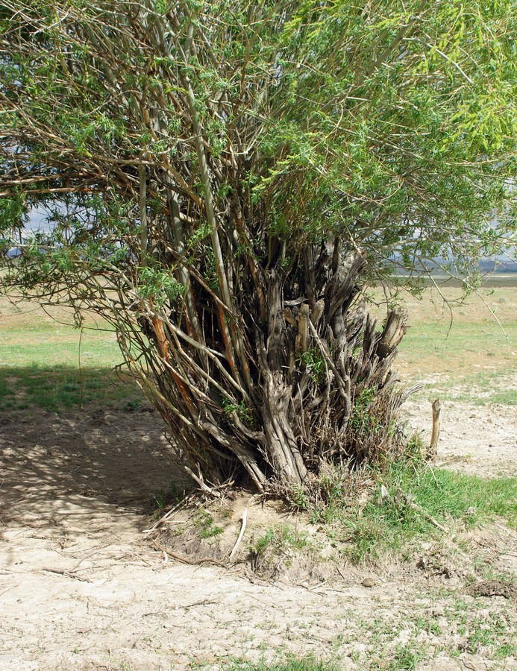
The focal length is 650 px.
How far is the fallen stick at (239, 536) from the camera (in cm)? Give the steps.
Edge pixels: (247, 509), (231, 561)
Actual span ≈ 39.0 cm
Span in the image = √((247 - 231)² + (561 - 509)²) = 54 px
Distance from the camera = focal length × actual span / span in the image = 650 × 39.0 / 54 = 469.4 cm
